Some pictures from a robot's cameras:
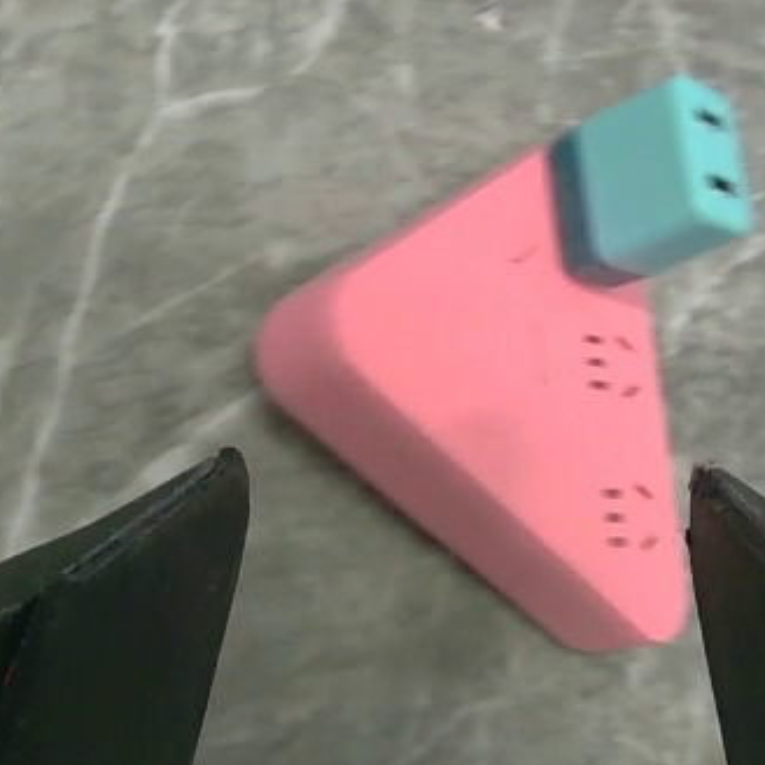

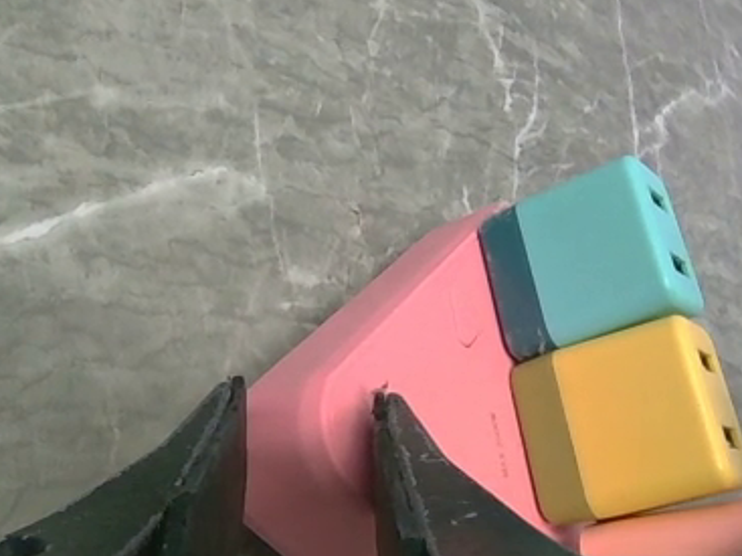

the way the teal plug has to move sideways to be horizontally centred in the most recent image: left.
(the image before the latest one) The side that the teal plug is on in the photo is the right.
